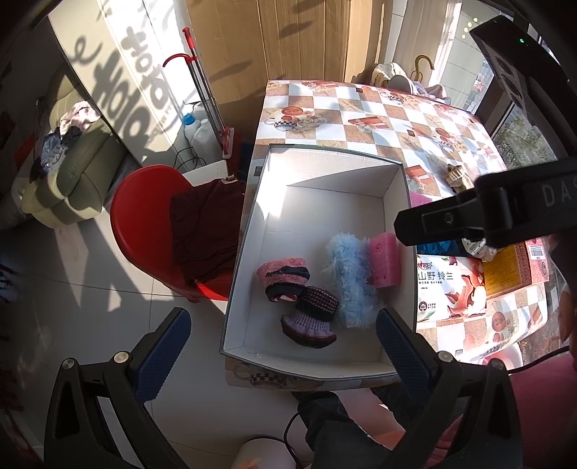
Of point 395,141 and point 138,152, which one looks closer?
point 395,141

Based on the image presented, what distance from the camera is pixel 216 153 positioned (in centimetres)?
101.4

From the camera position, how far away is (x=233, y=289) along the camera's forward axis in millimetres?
227

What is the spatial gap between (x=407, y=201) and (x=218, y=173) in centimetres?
77.3

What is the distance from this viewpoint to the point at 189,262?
23.91 inches

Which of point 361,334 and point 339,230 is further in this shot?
point 339,230

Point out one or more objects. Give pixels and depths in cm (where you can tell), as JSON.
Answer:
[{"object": "yellow-red carton", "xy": [512, 265]}, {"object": "white box", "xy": [395, 188], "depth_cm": 30.8}, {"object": "red chair", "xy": [152, 231], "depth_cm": 53.0}, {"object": "tissue pack", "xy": [447, 292], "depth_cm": 23.8}, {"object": "pink sponge", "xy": [386, 258], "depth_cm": 26.1}]

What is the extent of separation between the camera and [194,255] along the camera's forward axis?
0.607 m

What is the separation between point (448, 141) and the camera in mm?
430

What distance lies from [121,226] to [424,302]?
61.1cm

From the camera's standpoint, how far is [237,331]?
258 millimetres

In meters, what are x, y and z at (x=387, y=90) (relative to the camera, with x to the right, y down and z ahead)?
(0.320, -0.478, 0.503)

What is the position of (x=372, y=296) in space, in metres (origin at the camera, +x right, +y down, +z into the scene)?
(0.121, 0.069, 0.278)

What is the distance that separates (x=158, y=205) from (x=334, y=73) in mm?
736

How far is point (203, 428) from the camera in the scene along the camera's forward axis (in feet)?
2.188

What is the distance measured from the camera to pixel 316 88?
507 mm

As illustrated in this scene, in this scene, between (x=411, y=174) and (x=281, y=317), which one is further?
(x=411, y=174)

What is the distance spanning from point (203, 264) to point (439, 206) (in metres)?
0.605
